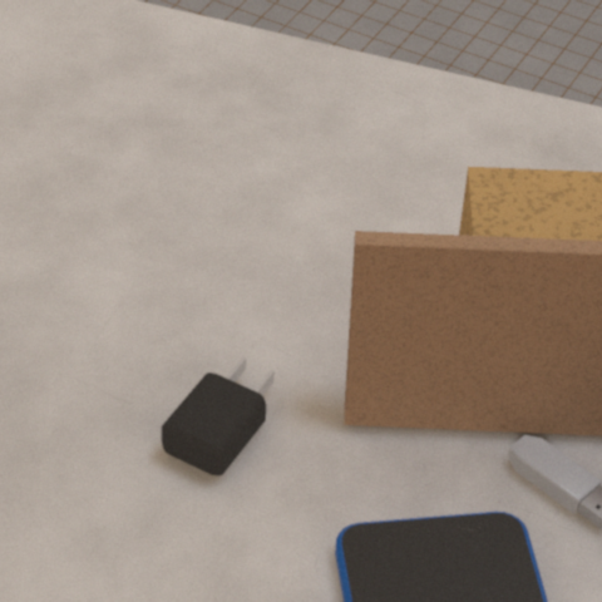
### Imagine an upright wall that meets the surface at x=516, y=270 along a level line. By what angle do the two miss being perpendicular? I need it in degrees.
About 74°.

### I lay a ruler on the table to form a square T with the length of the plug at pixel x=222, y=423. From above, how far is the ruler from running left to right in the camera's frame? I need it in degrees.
About 28°.

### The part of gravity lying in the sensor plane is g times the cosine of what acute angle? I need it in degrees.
About 45°.

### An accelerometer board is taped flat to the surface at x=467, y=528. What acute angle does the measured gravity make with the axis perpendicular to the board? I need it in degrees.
About 0°.

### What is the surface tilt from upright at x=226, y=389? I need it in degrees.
About 90°.

